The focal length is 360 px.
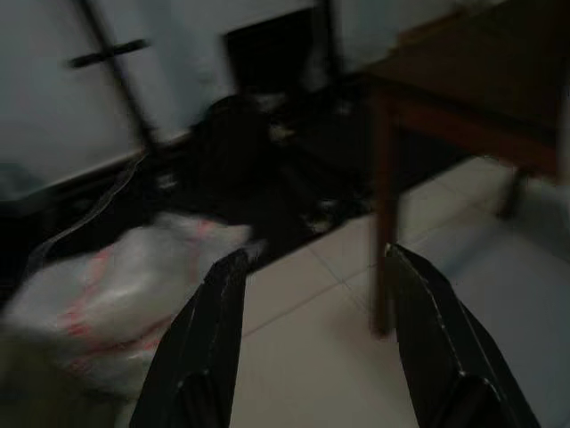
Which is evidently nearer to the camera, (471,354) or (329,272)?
(471,354)

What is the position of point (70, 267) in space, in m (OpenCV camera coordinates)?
(-0.581, 0.147, 0.968)

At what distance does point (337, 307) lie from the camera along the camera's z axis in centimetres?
97.4

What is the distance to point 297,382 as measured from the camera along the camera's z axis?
844mm

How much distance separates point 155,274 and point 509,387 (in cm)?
91.2

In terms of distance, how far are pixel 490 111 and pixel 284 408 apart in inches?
28.38

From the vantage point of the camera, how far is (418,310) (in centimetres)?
8.7

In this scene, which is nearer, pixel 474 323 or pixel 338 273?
pixel 474 323

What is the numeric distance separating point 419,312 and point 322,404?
81.3 cm

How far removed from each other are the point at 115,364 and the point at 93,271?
9.49 inches

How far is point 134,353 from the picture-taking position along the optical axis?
2.907ft

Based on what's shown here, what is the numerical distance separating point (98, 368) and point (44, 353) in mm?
128

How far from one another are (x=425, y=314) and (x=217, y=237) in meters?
1.17

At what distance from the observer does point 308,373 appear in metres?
0.85

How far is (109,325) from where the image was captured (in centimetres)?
84.7

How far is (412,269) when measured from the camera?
91 mm

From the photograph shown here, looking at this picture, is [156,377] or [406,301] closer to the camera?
[156,377]

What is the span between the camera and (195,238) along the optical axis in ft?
3.87

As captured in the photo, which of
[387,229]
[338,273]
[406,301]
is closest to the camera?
[406,301]

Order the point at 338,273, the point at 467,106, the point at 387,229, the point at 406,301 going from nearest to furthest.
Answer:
1. the point at 406,301
2. the point at 467,106
3. the point at 387,229
4. the point at 338,273

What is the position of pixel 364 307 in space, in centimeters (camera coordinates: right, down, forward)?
(19.6, 24.7, 95.9)

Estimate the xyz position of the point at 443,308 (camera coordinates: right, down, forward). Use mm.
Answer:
(34, 21, 80)

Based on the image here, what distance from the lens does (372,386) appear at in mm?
804
